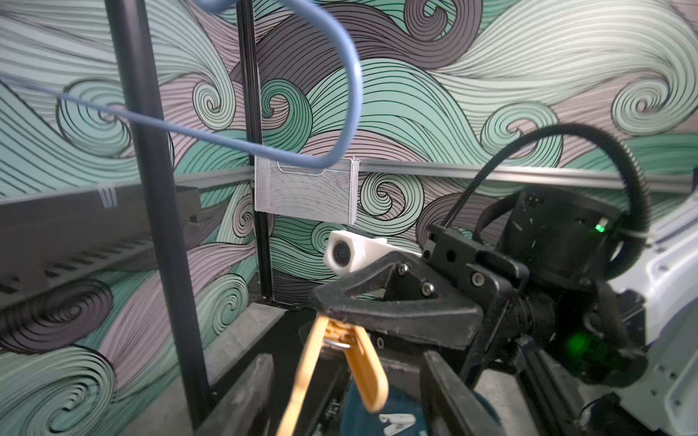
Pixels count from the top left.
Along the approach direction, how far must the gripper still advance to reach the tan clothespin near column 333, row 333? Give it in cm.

1.7

